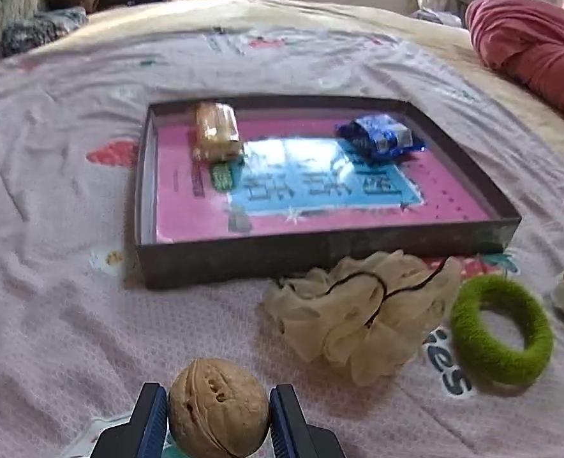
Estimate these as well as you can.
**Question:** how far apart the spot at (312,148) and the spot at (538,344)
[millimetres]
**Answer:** 271

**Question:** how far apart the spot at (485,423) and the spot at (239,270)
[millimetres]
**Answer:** 177

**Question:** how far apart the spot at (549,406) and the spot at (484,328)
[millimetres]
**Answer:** 68

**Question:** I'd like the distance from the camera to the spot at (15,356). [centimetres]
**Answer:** 17.8

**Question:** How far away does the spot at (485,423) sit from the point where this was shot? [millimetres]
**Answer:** 175

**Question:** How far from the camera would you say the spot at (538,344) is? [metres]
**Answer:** 0.198

